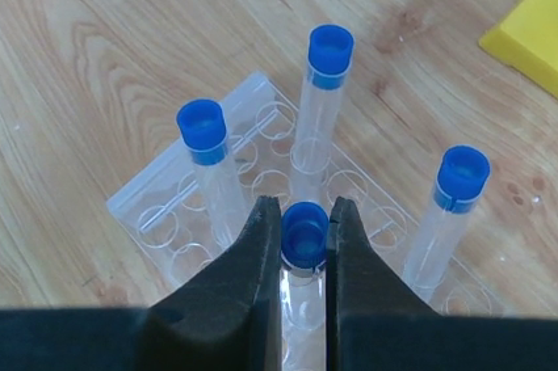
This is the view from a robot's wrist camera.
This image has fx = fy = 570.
Set the gripper width for the blue cap @ (330, 38): how wide is it, in cm? Tell me briefly.

Approximately 1.2 cm.

Determine the length of the blue cap @ (330, 38). In cm, please. Tell me briefly.

It's about 1.9 cm long.

